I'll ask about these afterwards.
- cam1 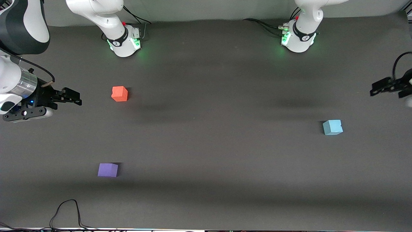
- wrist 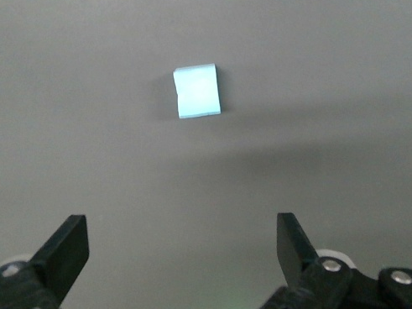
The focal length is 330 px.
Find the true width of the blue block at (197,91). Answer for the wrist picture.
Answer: 58 millimetres
